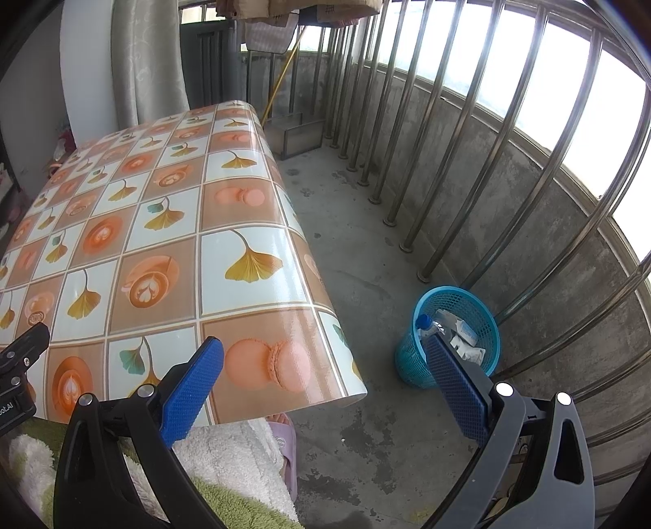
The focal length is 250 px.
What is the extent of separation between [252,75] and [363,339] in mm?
1709

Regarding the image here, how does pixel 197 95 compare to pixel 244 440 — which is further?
pixel 197 95

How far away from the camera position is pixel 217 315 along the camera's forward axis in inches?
7.27

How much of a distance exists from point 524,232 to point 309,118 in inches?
59.65

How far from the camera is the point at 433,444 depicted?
52.3cm

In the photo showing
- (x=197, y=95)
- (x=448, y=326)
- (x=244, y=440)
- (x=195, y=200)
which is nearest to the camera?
(x=244, y=440)

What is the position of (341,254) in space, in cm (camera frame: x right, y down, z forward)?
(6.7, -5.3, 90.8)

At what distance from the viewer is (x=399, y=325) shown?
0.76 metres

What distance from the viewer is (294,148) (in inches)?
51.73

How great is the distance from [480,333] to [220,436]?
63.5 centimetres

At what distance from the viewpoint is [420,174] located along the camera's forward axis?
94.3 centimetres

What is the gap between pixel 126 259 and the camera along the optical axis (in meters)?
0.21

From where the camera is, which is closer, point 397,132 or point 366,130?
point 397,132

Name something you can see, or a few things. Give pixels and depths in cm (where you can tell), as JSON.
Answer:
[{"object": "blue mesh trash basket", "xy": [450, 334]}, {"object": "steel railing", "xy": [488, 162], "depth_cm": 50.8}, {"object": "metal box", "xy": [299, 134], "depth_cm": 126.5}, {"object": "blue cap", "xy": [425, 324], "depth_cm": 50.4}]

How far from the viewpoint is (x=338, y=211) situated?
1.06 meters

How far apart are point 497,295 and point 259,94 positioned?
5.883 ft

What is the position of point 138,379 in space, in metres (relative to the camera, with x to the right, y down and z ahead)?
(-0.144, 0.086, 0.140)

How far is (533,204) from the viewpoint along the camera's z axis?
16.03 inches
